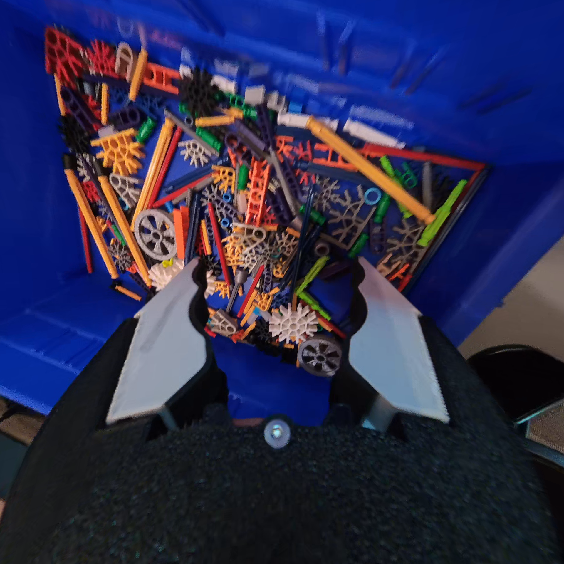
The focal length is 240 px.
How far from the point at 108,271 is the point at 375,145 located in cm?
23.9

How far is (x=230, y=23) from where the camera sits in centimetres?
7.7

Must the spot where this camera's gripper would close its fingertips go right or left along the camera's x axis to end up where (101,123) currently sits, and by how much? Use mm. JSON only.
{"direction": "left", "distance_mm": 120}

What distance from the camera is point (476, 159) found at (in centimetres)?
11.8

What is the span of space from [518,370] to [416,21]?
0.711ft

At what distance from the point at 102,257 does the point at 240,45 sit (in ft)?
0.670

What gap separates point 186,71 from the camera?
0.423 ft

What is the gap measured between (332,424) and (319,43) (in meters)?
0.106

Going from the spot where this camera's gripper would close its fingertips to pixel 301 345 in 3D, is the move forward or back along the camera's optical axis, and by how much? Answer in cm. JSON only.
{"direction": "forward", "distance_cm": 3.9}

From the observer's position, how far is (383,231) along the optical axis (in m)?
0.144

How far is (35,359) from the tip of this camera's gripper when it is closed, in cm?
18.3

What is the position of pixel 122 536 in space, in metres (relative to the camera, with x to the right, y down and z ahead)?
(-0.026, 0.041, 0.038)

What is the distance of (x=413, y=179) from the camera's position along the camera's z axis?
5.13 inches

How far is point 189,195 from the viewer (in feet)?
0.512

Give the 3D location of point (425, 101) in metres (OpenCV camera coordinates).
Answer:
(0.050, -0.063, 0.082)

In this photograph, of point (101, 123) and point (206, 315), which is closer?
point (206, 315)

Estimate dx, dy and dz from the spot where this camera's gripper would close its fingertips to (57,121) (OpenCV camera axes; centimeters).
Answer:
(-15.1, -9.3, 0.8)

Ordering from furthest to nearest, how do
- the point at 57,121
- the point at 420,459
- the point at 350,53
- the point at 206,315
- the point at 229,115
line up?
1. the point at 57,121
2. the point at 229,115
3. the point at 206,315
4. the point at 350,53
5. the point at 420,459

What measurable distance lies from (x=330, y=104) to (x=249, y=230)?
84 millimetres

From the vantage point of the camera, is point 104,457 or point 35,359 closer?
point 104,457

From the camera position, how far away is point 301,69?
91 millimetres

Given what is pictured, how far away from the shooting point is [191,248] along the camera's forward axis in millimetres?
171

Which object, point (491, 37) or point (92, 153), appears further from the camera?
point (92, 153)

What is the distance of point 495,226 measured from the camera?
0.345 ft

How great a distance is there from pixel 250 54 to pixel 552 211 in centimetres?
12.8

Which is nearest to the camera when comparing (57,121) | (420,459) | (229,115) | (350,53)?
(420,459)

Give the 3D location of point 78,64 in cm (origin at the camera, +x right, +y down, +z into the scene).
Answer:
(-12.0, -12.9, 14.0)
